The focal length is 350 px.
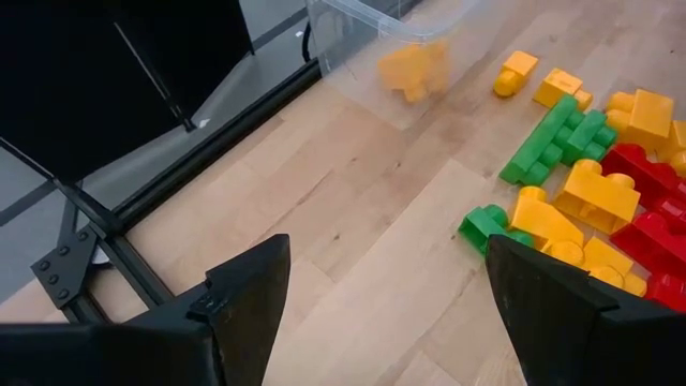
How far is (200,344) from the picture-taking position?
58mm

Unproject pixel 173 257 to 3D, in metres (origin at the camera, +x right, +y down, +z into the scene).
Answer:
(-0.179, 0.063, 0.357)

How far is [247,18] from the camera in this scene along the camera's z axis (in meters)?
1.968

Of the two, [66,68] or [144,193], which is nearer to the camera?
[144,193]

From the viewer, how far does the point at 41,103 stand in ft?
3.841

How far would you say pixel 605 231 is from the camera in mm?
341

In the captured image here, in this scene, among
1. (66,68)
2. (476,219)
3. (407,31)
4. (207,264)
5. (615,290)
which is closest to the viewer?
(615,290)

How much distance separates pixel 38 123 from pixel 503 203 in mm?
1531

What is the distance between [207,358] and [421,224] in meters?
0.316

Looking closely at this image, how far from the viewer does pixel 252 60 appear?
1802 millimetres

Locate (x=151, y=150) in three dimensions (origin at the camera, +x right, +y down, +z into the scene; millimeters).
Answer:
(-869, -206, 1544)

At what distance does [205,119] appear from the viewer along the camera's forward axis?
63.69 inches

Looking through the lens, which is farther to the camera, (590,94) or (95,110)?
(95,110)

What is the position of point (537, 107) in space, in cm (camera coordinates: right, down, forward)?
(24.0, -11.1, 43.2)

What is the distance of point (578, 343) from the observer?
6.7cm

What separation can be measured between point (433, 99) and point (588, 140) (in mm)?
174

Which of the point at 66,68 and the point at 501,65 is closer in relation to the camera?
the point at 501,65

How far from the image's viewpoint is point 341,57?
0.396 meters

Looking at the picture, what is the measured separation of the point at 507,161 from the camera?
394 mm

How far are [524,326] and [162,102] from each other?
1621 millimetres

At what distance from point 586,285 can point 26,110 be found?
5.243 feet

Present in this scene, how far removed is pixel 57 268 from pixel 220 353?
37.1 centimetres

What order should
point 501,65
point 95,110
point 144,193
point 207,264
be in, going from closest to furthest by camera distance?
point 207,264, point 144,193, point 501,65, point 95,110
